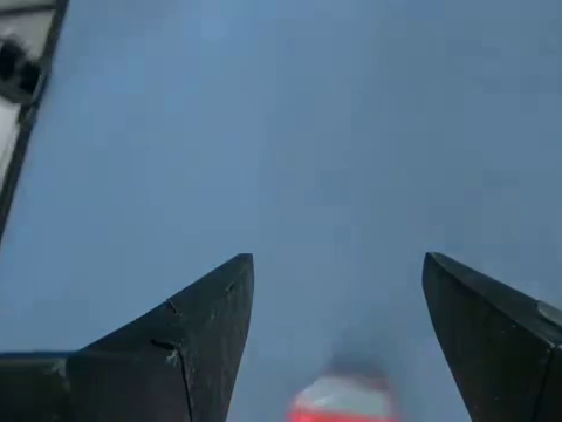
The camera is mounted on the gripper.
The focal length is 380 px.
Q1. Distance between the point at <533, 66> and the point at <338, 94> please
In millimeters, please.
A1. 155 millimeters

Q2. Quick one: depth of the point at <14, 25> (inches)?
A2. 18.0 inches

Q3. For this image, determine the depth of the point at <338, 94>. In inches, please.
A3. 12.7 inches

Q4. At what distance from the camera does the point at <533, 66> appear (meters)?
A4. 0.282 meters

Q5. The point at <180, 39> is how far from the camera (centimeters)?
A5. 38.7 centimeters

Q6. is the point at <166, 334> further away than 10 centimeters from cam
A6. Nope

